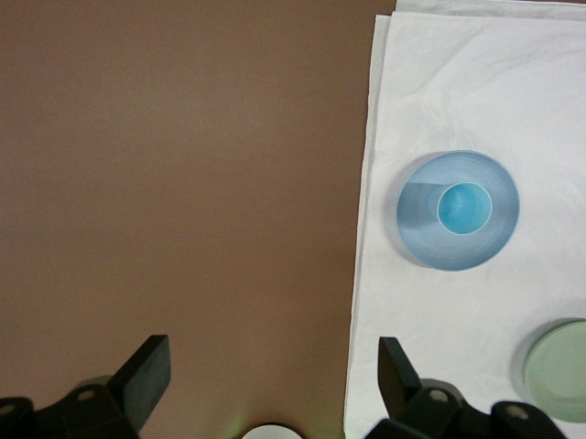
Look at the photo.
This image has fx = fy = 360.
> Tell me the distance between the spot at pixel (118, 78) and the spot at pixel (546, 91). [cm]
68.3 cm.
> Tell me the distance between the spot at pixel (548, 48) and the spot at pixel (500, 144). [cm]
15.4 cm.
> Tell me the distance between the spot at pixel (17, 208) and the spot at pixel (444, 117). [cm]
73.9 cm.
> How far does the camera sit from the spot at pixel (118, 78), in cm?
57.2 cm.
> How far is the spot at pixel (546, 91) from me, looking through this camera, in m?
0.553 m.
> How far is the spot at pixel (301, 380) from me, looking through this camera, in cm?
65.5 cm.
